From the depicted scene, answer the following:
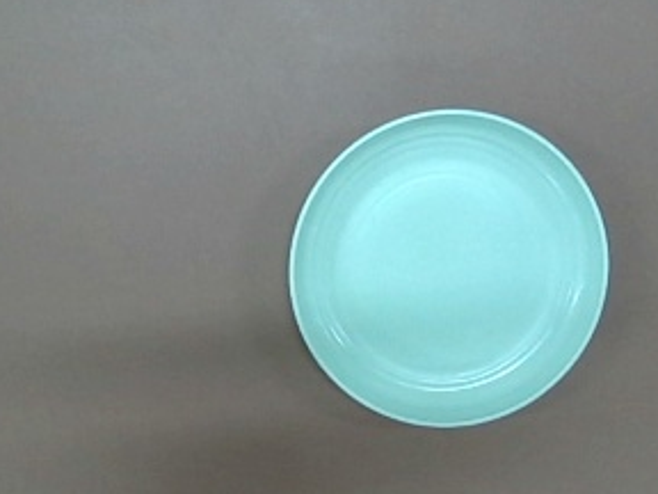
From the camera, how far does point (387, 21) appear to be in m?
0.552

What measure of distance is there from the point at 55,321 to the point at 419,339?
0.234m

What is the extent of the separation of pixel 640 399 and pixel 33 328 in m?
0.401

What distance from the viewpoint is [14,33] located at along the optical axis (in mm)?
545

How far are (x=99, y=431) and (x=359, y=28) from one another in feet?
1.009

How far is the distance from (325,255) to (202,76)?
0.441 feet

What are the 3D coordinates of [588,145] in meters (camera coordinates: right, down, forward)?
(0.165, -0.064, 0.565)

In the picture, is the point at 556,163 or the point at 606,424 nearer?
the point at 556,163

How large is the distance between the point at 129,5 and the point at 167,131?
0.079 meters

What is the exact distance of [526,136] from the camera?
1.757 feet

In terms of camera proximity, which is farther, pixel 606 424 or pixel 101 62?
pixel 606 424

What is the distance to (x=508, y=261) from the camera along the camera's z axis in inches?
22.30

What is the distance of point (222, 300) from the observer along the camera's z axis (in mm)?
569

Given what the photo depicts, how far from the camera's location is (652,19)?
557 millimetres

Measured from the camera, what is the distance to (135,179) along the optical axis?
55.8 cm

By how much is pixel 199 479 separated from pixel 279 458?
0.055 meters

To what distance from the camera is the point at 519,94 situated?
0.560 metres

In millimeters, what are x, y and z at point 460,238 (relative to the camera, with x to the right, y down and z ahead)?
(83, -5, 564)

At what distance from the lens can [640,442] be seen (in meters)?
0.589

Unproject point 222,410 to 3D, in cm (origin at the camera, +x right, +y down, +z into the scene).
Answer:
(-7.0, 10.7, 57.7)
